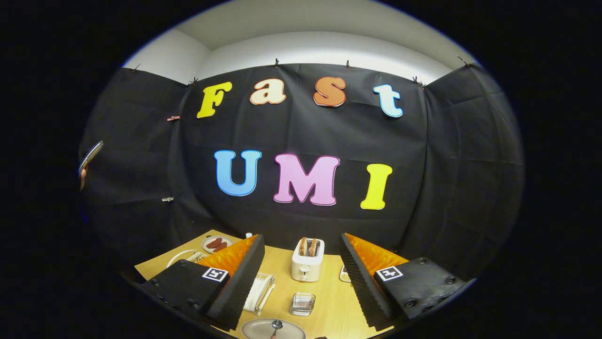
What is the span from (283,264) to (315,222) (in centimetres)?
32.5

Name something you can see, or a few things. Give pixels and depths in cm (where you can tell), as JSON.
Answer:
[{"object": "wooden table", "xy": [329, 301]}, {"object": "spoon", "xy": [275, 326]}, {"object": "small glass dish", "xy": [302, 303]}, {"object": "wire dish rack", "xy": [260, 292]}, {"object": "white toaster", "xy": [307, 260], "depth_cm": 49.3}]

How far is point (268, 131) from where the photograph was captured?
83.6 cm

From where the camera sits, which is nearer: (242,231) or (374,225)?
(374,225)

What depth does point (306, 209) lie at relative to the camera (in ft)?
2.746

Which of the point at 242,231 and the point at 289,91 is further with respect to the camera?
the point at 242,231

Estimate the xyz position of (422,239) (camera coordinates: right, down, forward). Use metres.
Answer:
(0.722, 0.453, 0.657)

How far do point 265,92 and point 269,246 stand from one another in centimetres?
108.7

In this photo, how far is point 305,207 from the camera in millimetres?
837

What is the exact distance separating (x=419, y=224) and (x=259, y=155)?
1090 millimetres

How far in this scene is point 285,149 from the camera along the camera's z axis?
0.832 m

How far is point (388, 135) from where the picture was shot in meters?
0.770

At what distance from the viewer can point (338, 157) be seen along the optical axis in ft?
2.641

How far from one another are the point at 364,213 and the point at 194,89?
5.693ft

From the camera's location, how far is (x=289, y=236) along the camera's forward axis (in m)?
0.857

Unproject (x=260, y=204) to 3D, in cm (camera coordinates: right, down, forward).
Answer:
(-25.9, 19.1, 86.2)

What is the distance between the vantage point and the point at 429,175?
72.0cm
